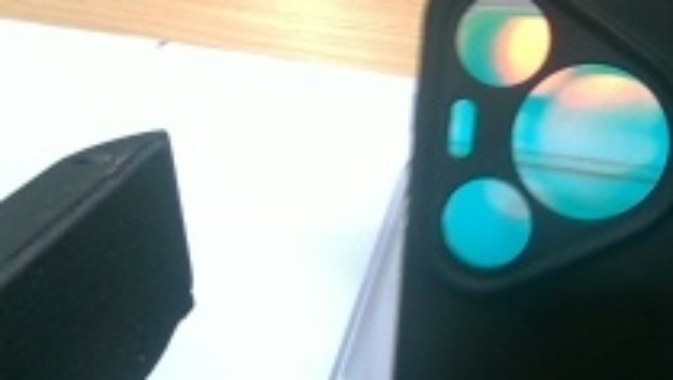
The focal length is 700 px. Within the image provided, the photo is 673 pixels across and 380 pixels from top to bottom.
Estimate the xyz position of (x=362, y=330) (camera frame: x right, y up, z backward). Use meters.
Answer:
(0.009, -0.043, -0.219)

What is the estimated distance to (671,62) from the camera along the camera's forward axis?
114 millimetres

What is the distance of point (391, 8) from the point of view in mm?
329

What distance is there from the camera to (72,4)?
15.37 inches

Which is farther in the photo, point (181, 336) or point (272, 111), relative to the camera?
point (272, 111)

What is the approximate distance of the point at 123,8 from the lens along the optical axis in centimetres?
37.9

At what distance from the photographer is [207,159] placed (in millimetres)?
277

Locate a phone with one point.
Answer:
(610, 339)

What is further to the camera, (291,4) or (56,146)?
(291,4)

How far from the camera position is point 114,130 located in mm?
299

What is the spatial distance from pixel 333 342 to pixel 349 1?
7.15 inches

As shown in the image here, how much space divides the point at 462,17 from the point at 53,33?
0.266 m

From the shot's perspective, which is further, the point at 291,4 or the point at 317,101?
the point at 291,4

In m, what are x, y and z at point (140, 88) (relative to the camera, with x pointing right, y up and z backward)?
(-0.079, 0.042, -0.309)

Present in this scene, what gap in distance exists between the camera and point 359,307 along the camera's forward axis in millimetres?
224

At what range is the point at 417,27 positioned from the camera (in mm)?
317

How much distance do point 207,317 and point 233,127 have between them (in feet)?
0.259

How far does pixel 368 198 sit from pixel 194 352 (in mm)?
74
